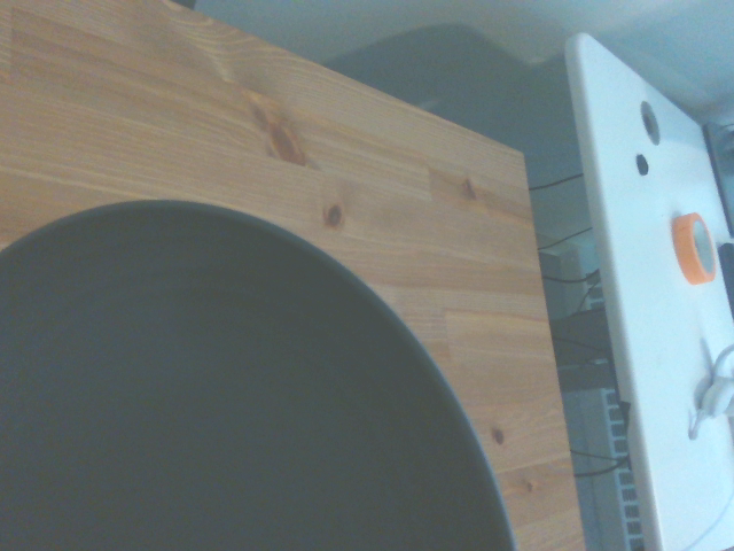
Input: What's the 3D distance the spot at [286, 118] to the spot at [283, 105]? Answer in a sentence.
Output: The straight-line distance between the spot at [286, 118] and the spot at [283, 105] is 1.0 centimetres.
Input: What's the 3D distance the spot at [195, 67] to the spot at [604, 484]? Answer in a sentence.
Output: The straight-line distance between the spot at [195, 67] and the spot at [604, 484] is 139.6 centimetres.
Input: What's the 3D distance the spot at [537, 187] to the spot at [506, 382]? Answer in a sentence.
Output: The straight-line distance between the spot at [537, 187] and the spot at [506, 382] is 74.1 centimetres.
Input: Of the spot at [537, 187] and the spot at [724, 498], which one is farther from the camera? Answer in a sentence.
Output: As for the spot at [724, 498] and the spot at [537, 187], the farther away is the spot at [537, 187].
Input: closer to camera: the spot at [286, 118] or the spot at [604, 484]? Answer in a sentence.
Output: Between the spot at [286, 118] and the spot at [604, 484], the lens is nearest to the spot at [286, 118].
Input: The spot at [195, 67] is how far from the camera? Answer in a sentence.
Output: From where the picture was taken, the spot at [195, 67] is about 42.3 centimetres away.
